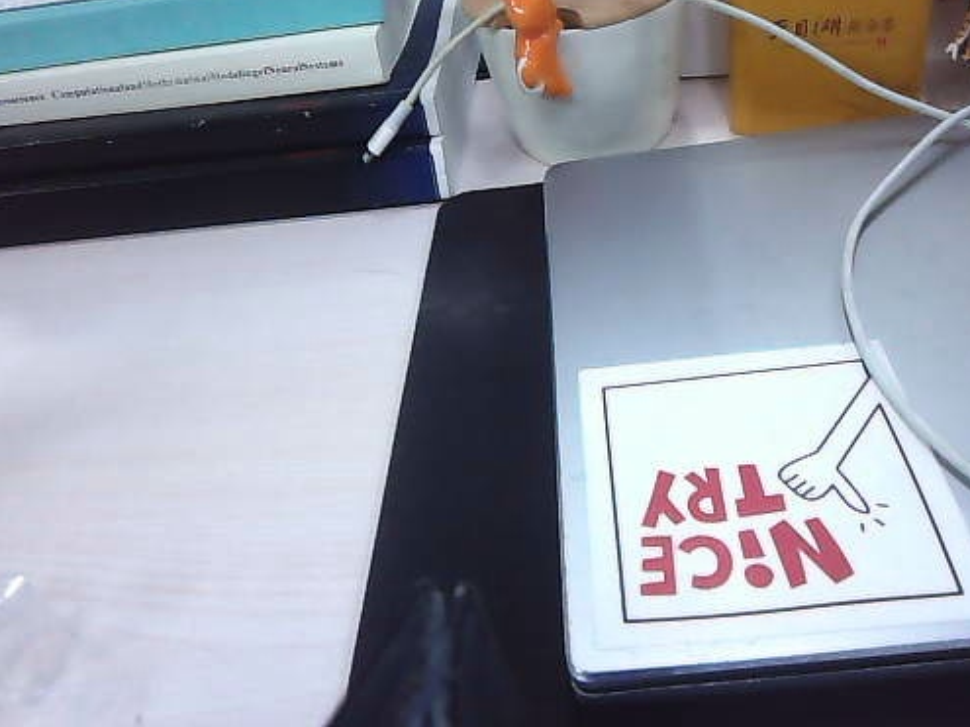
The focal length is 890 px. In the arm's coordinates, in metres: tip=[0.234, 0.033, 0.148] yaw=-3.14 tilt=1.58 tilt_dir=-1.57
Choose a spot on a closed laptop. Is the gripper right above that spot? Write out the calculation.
Closed laptop: at (822, 373)
Spot straight below the gripper: below the picture
Gap right in the picture ≈ 0.077 m
Gap up in the picture ≈ 0.149 m
Picture right, in the arm's axes = (cos(yaw), sin(yaw)) = (cos(-3.14), sin(-3.14)) = (-1.000, -0.002)
Picture up, in the arm's axes = (-sin(yaw), cos(yaw)) = (0.002, -1.000)
Move = gap right × picture right + gap up × picture up = 0.077 × (-1.000, -0.002) + 0.149 × (0.002, -1.000) = (-0.077, -0.149) m
Goal = tip + move = (0.234, 0.033) + (-0.077, -0.149) = (0.157, -0.116) m
Distance to move = √((-0.077)² + (-0.149)²) = 0.168 m
Lined up (within 0.02 m)? 0.168 ≥ 0.02, so no
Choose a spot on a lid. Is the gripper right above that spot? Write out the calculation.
Lid: at (6, 622)
Spot straight below the gripper: below the picture
Gap right in the picture ≈ -0.167 m
Gap up in the picture ≈ 0.101 m
Picture right, in the arm's axes = (cos(yaw), sin(yaw)) = (cos(-3.14), sin(-3.14)) = (-1.000, -0.002)
Picture up, in the arm's axes = (-sin(yaw), cos(yaw)) = (0.002, -1.000)
Move = gap right × picture right + gap up × picture up = -0.167 × (-1.000, -0.002) + 0.101 × (0.002, -1.000) = (0.167, -0.101) m
Goal = tip + move = (0.234, 0.033) + (0.167, -0.101) = (0.401, -0.068) m
Distance to move = √(0.167² + (-0.101)²) = 0.195 m
Lined up (within 0.02 m)? 0.195 ≥ 0.02, so no
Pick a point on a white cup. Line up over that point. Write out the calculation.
White cup: at (596, 53)
Spot straight below the gripper: below the picture
Gap right in the picture ≈ 0.020 m
Gap up in the picture ≈ 0.308 m
Picture right, in the arm's axes = (cos(yaw), sin(yaw)) = (cos(-3.14), sin(-3.14)) = (-1.000, -0.002)
Picture up, in the arm's axes = (-sin(yaw), cos(yaw)) = (0.002, -1.000)
Move = gap right × picture right + gap up × picture up = 0.020 × (-1.000, -0.002) + 0.308 × (0.002, -1.000) = (-0.019, -0.308) m
Goal = tip + move = (0.234, 0.033) + (-0.019, -0.308) = (0.215, -0.275) m
Distance to move = √((-0.019)² + (-0.308)²) = 0.309 m
Already lined up (within 0.02 m)? 0.309 ≥ 0.02, so no
